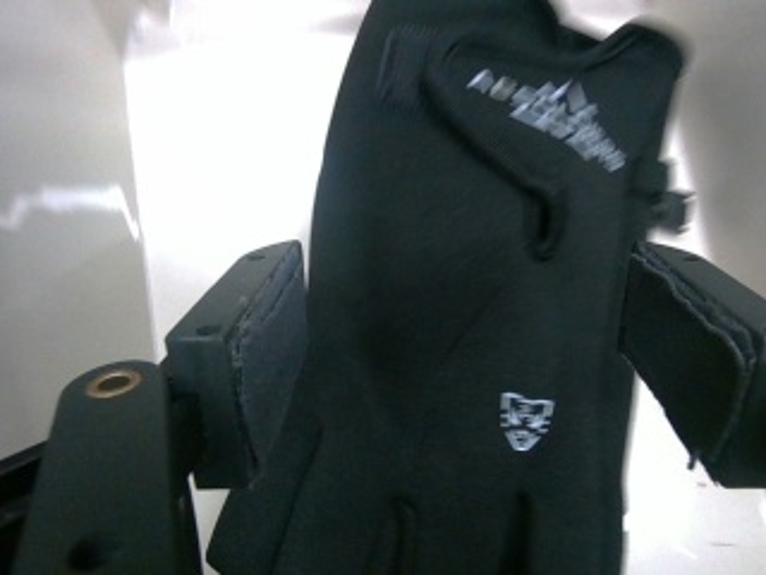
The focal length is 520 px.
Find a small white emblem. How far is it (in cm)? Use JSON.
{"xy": [535, 415], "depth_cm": 14.9}
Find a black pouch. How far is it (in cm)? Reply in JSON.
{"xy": [499, 231], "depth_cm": 16.1}
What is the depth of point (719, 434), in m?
0.07
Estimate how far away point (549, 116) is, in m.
0.17
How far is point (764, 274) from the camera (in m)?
0.18
